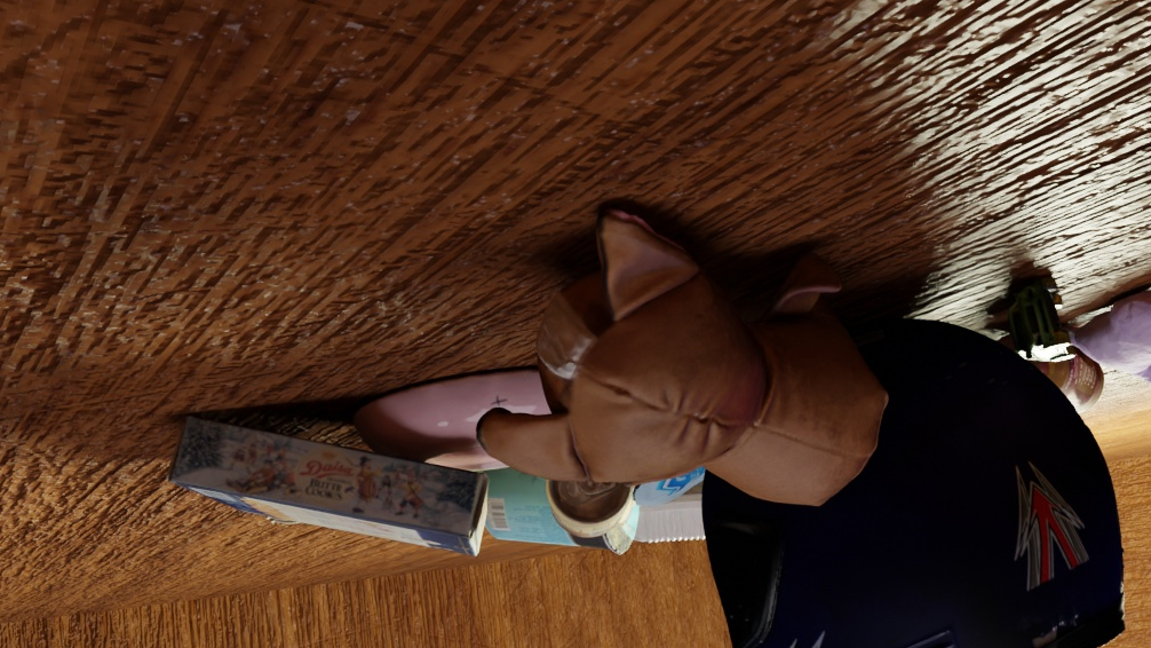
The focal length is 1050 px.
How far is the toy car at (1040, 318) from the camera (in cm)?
65.2
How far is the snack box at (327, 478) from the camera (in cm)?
71.5
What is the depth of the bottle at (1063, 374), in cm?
80.3
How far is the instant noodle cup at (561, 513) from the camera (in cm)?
93.6
